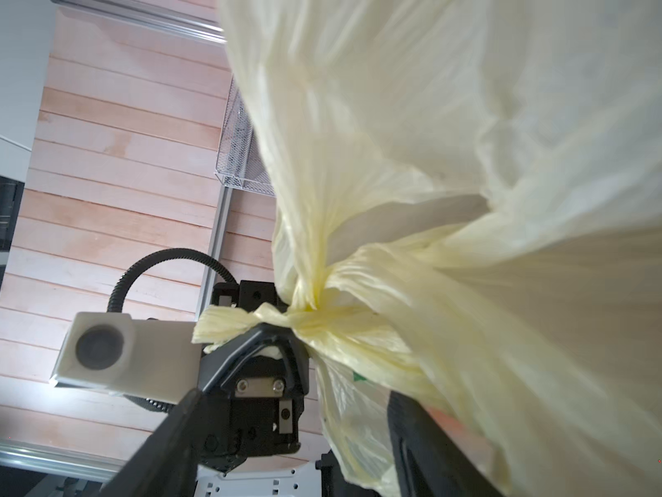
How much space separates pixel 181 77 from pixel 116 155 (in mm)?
250

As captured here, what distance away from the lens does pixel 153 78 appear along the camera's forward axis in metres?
0.647

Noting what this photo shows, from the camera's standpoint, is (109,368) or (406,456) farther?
(109,368)

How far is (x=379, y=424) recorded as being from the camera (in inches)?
5.52

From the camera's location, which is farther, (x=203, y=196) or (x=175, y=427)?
(x=203, y=196)

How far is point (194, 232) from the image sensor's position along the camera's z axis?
0.664 m

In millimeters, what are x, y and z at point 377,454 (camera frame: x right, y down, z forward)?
(21, 92, 138)

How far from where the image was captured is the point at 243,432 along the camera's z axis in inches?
6.20

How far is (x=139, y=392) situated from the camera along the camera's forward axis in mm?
146

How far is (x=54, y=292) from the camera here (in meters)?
0.605

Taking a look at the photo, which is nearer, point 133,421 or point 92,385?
point 92,385

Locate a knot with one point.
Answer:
[308,301]

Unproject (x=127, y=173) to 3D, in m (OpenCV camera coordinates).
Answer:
(-0.517, -0.178, 0.638)

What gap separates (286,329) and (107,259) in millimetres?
752

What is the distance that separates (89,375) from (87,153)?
755 mm

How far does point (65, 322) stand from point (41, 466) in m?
0.311

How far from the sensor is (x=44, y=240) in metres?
0.602

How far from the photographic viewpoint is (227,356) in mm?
128
